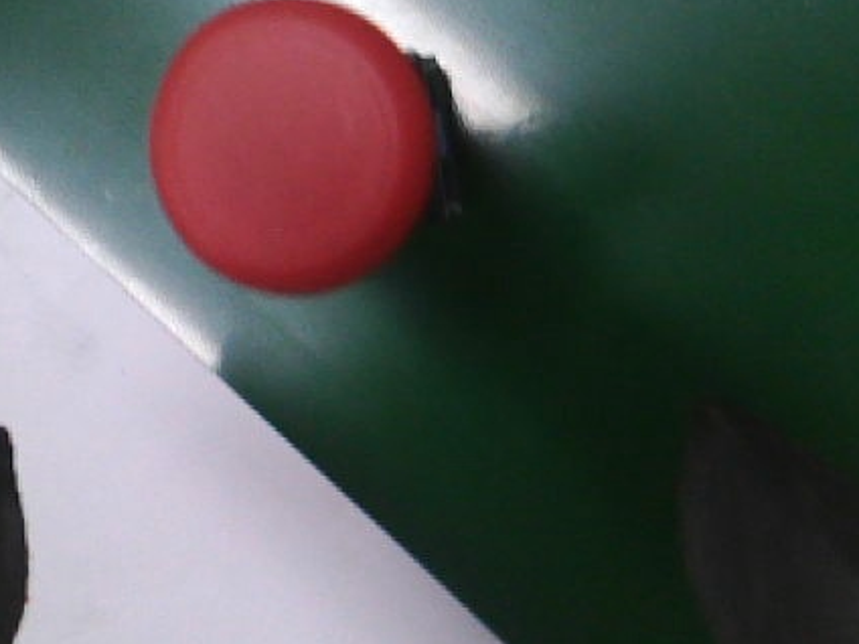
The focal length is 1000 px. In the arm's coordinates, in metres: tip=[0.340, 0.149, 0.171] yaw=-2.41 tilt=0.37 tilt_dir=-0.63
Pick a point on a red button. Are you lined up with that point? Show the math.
Red button: pixel (292, 122)
Spot straight below the gripper: (399, 377)
Error right in the picture ≈ -0.006 m
Error up in the picture ≈ 0.043 m
Picture right, in the arm's axes = (cos(yaw), sin(yaw)) = (cos(-2.41), sin(-2.41)) = (-0.744, -0.668)
Picture up, in the arm's axes = (-sin(yaw), cos(yaw)) = (0.668, -0.744)
Move = error right * picture right + error up * picture up = -0.006 * (-0.744, -0.668) + 0.043 * (0.668, -0.744) = (0.033, -0.028) m
New position = tip + move = (0.340, 0.149) + (0.033, -0.028) = (0.373, 0.121) m
Distance to move = sqrt(0.033^2 + (-0.028)^2) = 0.043 m
Lined up (within 0.02 m)? 0.043 >= 0.02, so no
